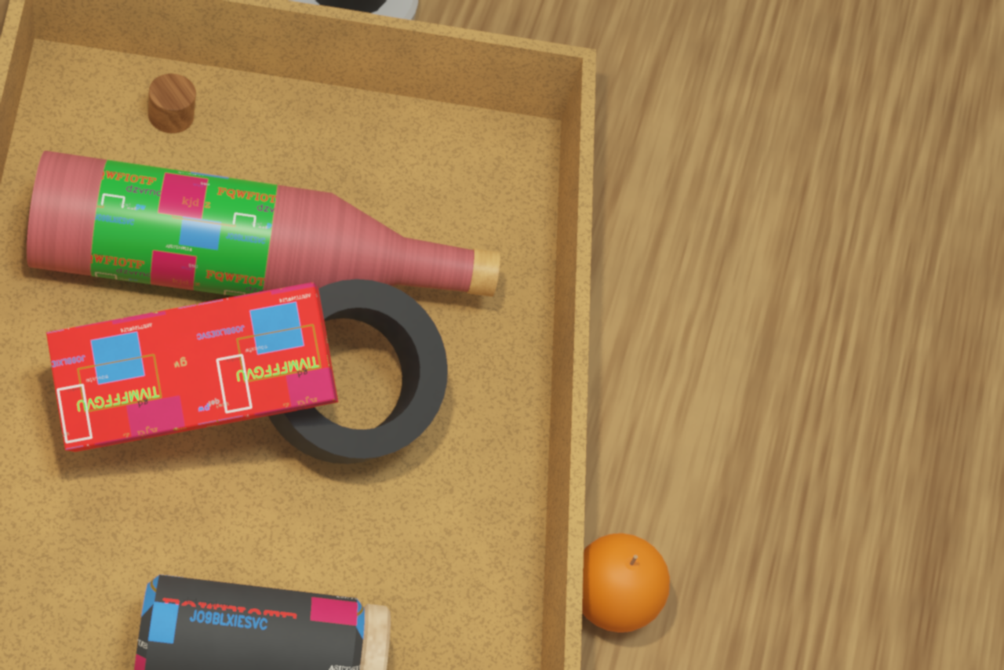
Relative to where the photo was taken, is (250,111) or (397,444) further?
(250,111)

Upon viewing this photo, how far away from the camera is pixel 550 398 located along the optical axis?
49.82 inches

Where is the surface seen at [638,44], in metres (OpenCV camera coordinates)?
(0.105, -0.222, 1.448)

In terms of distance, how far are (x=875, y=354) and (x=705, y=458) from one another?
162 millimetres

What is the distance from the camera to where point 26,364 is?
1206 mm

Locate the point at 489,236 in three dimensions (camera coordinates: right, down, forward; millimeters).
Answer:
(-9, -69, 1325)

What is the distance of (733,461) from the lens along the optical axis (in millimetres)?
1270

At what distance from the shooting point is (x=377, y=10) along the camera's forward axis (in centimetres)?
137.1

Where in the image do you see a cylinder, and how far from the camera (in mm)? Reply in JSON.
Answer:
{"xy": [171, 103], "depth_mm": 1300}

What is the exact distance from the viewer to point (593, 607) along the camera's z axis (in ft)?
3.788

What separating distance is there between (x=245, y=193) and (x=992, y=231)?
568 mm

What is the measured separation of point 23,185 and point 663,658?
528 millimetres

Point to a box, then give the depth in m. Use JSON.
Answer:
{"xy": [191, 367], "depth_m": 1.129}

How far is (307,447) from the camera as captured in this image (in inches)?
46.42

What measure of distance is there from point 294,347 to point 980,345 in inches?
20.49

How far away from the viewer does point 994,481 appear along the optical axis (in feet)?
4.267

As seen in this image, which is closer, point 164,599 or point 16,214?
point 164,599

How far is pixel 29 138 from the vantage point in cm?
129.6

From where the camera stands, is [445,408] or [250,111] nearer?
[445,408]
